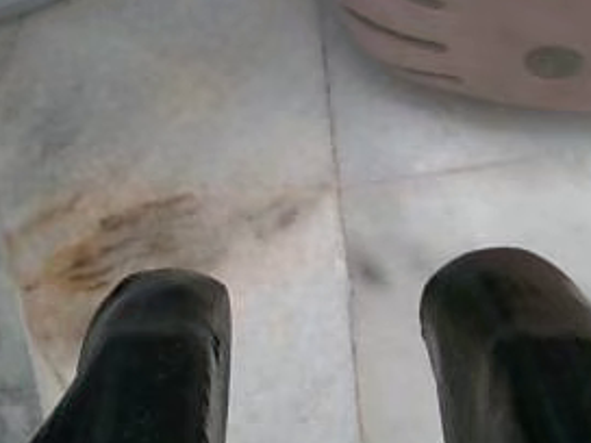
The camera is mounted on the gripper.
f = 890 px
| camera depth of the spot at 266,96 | 25 in |
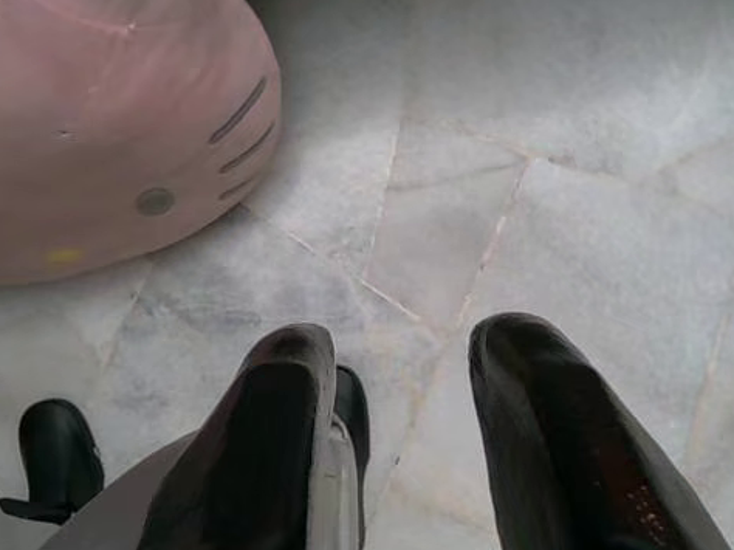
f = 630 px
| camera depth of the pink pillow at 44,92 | 16 in |
